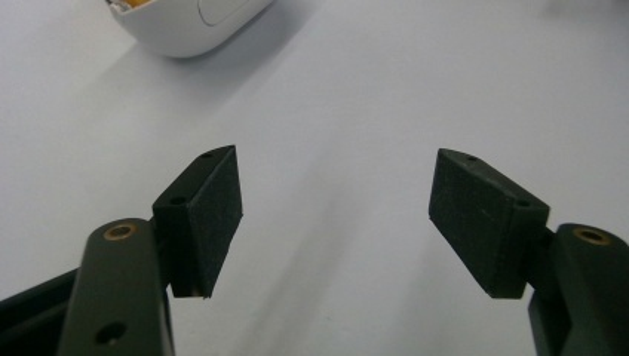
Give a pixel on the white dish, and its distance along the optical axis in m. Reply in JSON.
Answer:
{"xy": [187, 24], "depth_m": 0.182}

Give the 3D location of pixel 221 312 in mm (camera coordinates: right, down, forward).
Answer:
(-45, 65, 155)

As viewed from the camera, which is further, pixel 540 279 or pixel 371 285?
pixel 371 285

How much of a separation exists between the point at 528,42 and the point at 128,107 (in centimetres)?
29.0

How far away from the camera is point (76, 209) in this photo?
177mm

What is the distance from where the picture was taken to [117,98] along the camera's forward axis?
0.212 m

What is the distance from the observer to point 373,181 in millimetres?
186

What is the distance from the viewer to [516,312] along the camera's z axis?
0.157 m

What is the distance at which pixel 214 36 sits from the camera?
0.201 metres

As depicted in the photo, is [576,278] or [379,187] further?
[379,187]

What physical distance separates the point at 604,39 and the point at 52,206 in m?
0.393

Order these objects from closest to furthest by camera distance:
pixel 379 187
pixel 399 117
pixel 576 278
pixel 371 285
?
1. pixel 576 278
2. pixel 371 285
3. pixel 379 187
4. pixel 399 117

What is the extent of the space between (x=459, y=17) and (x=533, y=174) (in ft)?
0.455

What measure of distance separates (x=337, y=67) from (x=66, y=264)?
197 millimetres

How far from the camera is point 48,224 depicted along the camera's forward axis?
173mm

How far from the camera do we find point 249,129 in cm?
20.1

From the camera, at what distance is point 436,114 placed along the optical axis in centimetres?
20.8

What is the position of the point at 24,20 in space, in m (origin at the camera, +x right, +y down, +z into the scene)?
(-0.220, -0.120, 0.243)
